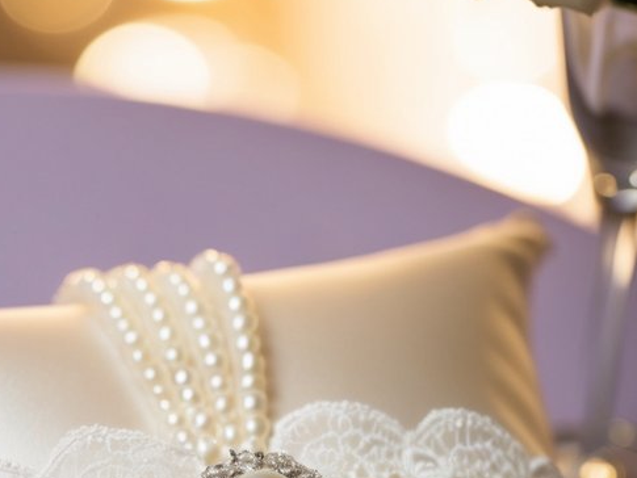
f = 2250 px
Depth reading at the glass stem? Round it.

~77cm

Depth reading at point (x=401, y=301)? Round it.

~67cm

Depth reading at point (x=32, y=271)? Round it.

~86cm

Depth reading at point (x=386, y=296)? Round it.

~67cm

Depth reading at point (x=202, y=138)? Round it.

~94cm

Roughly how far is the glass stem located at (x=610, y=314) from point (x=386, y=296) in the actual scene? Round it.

~13cm

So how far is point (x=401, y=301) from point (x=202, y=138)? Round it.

~29cm

